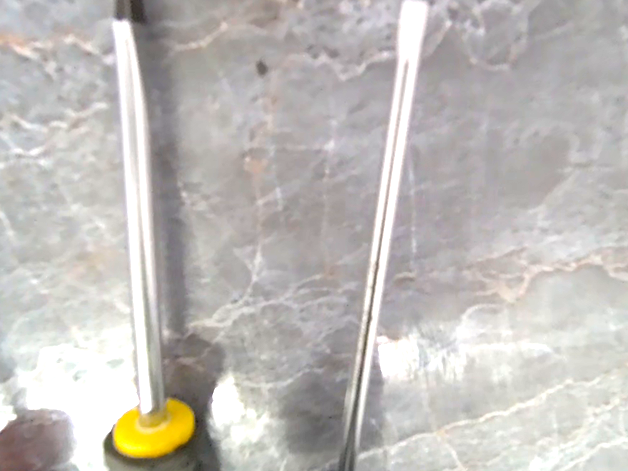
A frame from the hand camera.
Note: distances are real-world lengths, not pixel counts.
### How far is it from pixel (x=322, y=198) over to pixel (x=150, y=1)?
0.040 meters

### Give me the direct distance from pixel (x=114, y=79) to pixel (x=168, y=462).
0.061 meters

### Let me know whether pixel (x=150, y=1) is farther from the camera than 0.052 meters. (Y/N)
Y

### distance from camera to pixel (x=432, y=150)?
0.085 meters

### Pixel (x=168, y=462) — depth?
0.084 meters

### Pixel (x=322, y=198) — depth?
0.087 meters

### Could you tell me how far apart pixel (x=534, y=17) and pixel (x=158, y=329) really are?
0.082 meters

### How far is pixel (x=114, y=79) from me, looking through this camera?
0.079 meters

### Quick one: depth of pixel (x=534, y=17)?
0.079 meters

